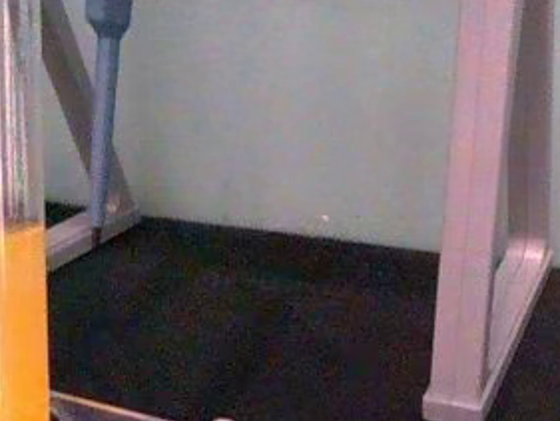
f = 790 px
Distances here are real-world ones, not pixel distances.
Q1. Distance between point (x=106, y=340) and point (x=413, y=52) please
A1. roughly 0.231m

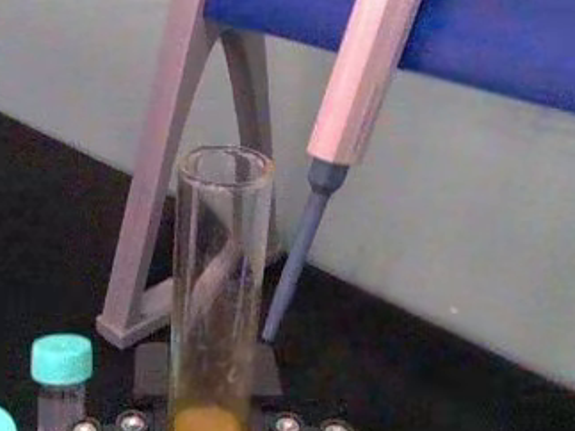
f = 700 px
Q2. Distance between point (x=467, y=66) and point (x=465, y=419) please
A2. roughly 0.219m

